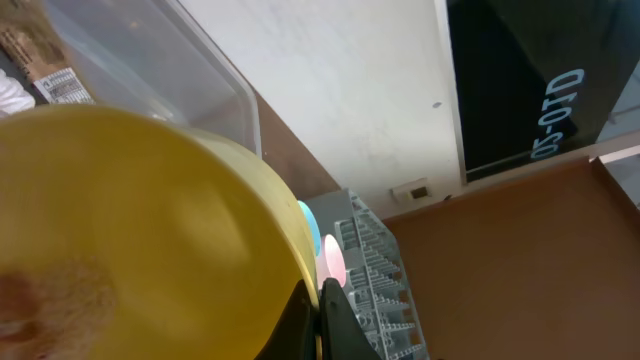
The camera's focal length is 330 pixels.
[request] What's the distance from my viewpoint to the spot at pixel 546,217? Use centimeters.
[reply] 109.7
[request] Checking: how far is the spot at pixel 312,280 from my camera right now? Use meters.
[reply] 0.083
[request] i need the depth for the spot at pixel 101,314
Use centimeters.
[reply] 12.1
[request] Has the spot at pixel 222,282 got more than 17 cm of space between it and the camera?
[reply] nope
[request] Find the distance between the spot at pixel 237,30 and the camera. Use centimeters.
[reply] 54.2
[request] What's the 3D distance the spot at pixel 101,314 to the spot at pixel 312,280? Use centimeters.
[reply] 9.2
